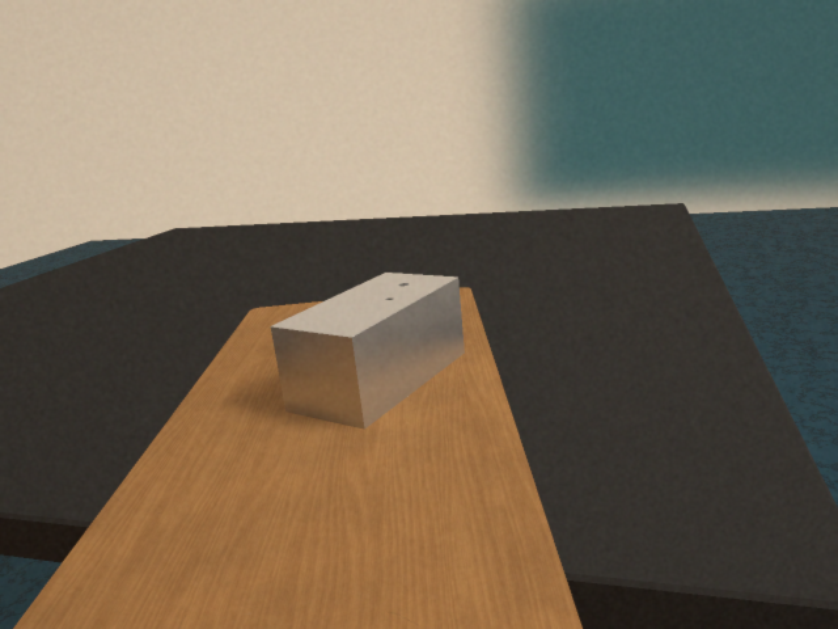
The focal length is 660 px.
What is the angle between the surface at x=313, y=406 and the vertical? about 0 deg
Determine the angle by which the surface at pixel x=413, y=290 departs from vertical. about 89 deg
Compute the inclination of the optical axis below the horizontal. about 18 deg
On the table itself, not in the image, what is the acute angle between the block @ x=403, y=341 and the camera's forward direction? about 34 deg
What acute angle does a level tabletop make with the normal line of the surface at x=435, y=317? about 0 deg
